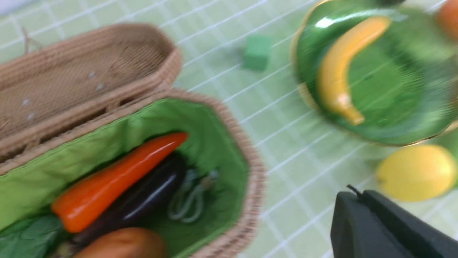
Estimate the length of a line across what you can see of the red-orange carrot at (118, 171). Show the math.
Actual size ≈ 12.4 cm
Opposite edges: (62, 220), (159, 137)
Apparent size = √((159 - 62)² + (220 - 137)²) = 128 px
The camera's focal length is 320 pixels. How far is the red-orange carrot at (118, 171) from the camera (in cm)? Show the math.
Depth = focal length · actual size / apparent size = 320 · 12.4 / 128 = 31.0 cm
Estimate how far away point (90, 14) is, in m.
0.509
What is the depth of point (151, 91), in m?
0.359
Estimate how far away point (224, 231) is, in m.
0.264
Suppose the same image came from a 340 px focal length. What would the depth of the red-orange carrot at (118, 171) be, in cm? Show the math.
Depth = focal length · actual size / apparent size = 340 · 12.4 / 128 = 32.9 cm
